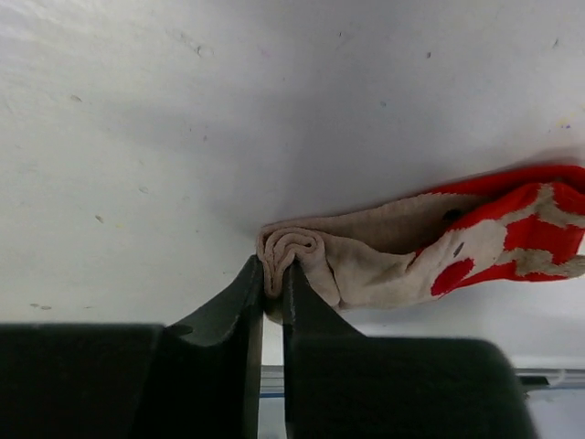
deeper object, point (69, 297) vs point (331, 93) - Point (69, 297).
point (521, 275) z distance from camera - 18cm.
depth of point (231, 204) - 13cm.
deeper object, point (554, 119) vs point (539, 23) - Point (554, 119).
